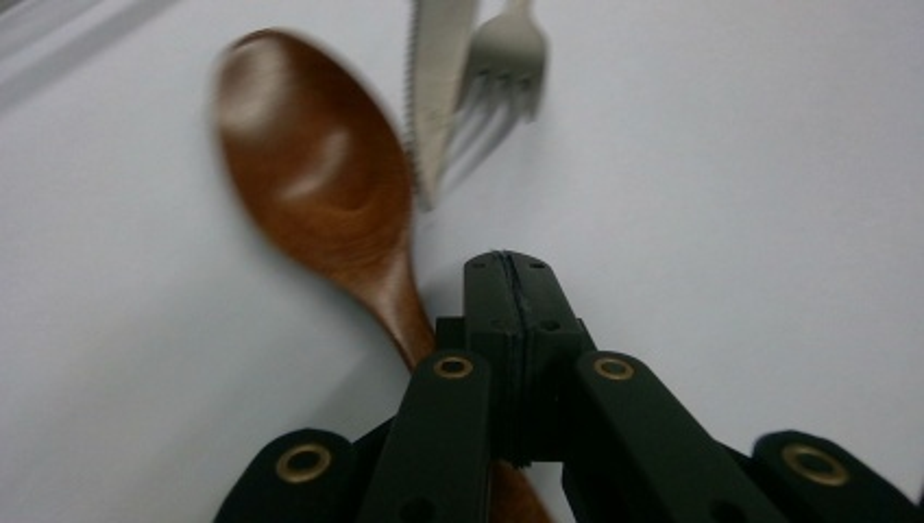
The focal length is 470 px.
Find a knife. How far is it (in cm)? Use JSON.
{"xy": [441, 73], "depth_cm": 13.4}
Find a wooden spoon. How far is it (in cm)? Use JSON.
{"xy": [317, 160], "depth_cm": 9.9}
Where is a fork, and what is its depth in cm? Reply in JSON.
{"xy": [508, 51], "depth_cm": 13.6}
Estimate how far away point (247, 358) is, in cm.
10.5
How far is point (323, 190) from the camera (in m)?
0.10
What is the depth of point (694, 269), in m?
0.12
